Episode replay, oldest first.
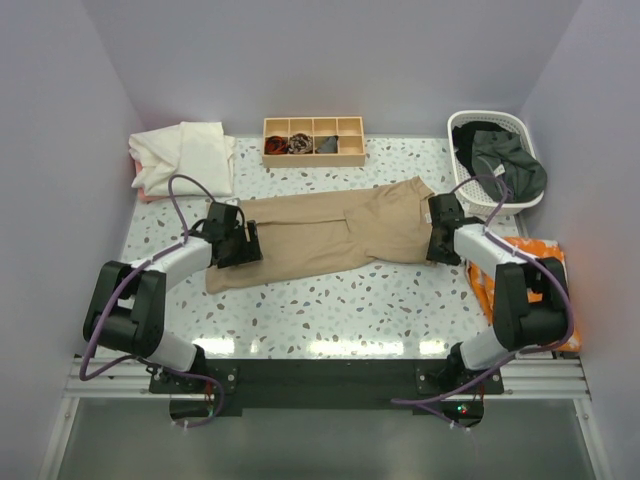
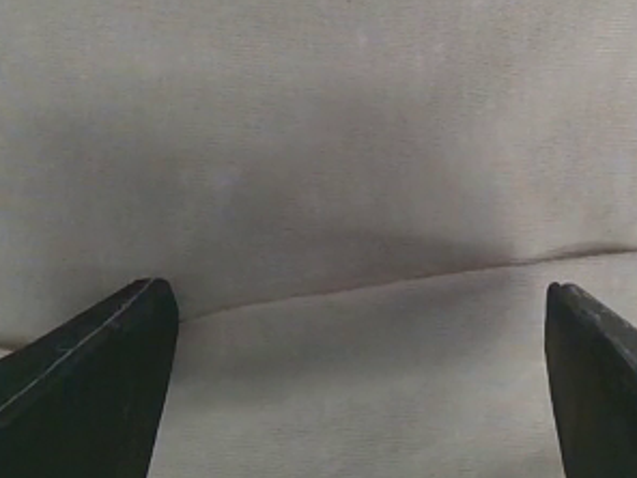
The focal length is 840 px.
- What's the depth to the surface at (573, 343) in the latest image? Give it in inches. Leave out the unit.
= 5.0
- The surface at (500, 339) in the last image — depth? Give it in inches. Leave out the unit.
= 6.7
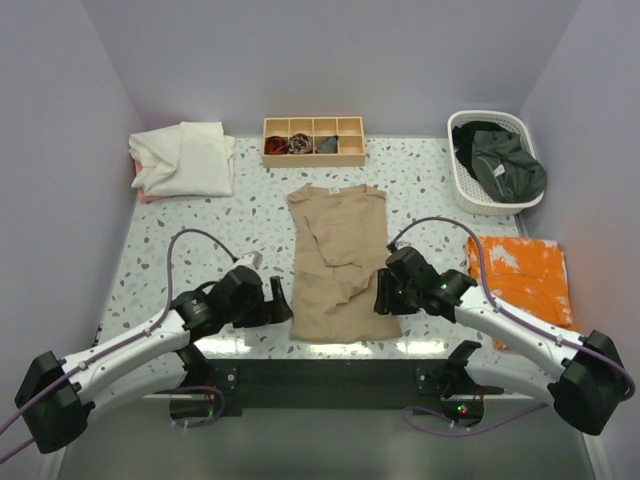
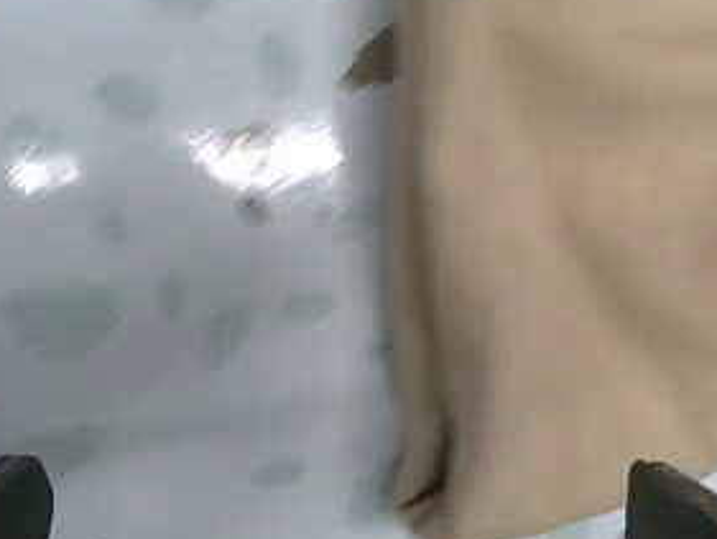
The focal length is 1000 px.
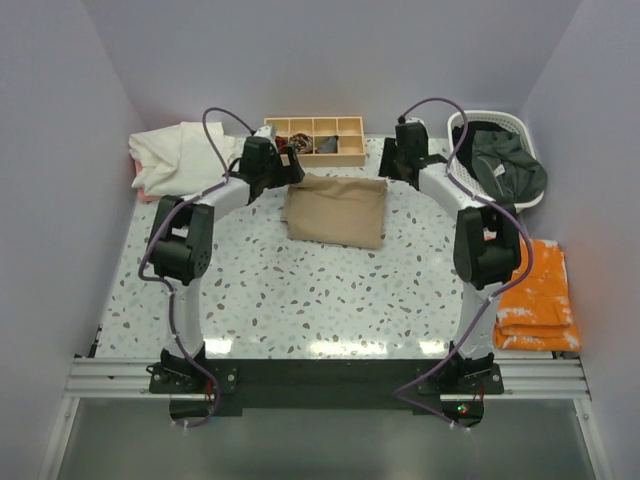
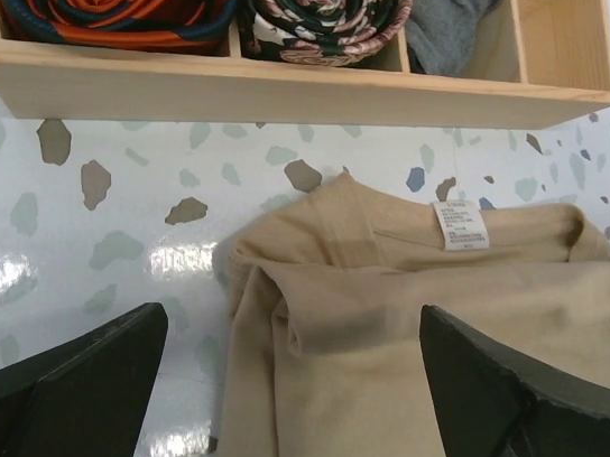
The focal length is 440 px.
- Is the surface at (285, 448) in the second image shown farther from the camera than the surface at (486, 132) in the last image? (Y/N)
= N
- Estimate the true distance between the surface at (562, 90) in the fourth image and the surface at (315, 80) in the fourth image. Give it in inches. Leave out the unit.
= 1.9
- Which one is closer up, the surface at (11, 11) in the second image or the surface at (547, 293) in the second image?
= surface at (11, 11) in the second image
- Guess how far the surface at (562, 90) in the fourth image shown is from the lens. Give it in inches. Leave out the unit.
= 7.7
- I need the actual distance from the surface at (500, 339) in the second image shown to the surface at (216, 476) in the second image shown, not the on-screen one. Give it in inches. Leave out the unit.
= 2.5
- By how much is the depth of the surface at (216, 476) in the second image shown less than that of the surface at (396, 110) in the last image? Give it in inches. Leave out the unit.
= 2.0
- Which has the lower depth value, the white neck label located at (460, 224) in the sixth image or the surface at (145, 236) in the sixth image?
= surface at (145, 236) in the sixth image
